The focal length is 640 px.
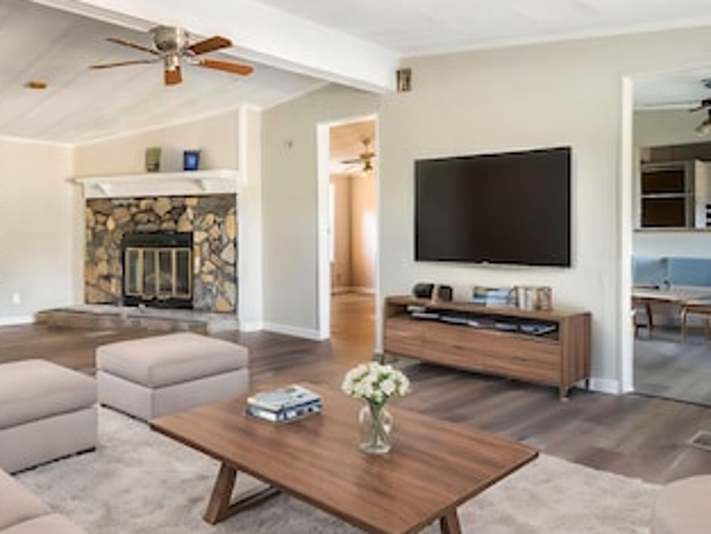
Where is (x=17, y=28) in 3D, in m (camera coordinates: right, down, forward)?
(-2.38, -1.67, 4.19)

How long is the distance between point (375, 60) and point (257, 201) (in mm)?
2521

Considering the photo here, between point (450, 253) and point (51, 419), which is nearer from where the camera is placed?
point (51, 419)

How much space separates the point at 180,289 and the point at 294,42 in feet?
13.4

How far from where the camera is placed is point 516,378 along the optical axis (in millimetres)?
4758

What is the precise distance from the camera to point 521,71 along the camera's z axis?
4965mm

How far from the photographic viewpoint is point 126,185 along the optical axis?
7.65 meters

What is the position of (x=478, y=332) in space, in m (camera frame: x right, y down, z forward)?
(0.88, 0.47, 4.91)

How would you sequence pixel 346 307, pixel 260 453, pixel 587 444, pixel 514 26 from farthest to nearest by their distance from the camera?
pixel 346 307 > pixel 514 26 > pixel 587 444 > pixel 260 453

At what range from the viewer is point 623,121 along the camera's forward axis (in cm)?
460

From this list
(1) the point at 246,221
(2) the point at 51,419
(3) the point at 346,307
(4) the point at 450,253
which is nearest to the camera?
(2) the point at 51,419

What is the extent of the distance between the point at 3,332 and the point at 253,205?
3101 millimetres

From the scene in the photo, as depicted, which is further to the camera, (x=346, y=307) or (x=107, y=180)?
(x=346, y=307)

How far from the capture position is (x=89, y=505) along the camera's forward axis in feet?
8.68

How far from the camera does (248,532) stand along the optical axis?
2493 millimetres

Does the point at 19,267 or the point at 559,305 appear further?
the point at 19,267

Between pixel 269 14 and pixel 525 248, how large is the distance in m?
2.58

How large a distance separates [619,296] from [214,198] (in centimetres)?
442

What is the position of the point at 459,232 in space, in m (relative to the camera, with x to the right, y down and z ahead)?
(0.83, -0.30, 5.36)

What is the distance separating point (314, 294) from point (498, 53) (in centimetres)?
302

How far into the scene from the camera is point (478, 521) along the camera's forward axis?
8.79 feet

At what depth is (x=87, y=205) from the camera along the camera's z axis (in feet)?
26.7

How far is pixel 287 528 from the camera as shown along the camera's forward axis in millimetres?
2543
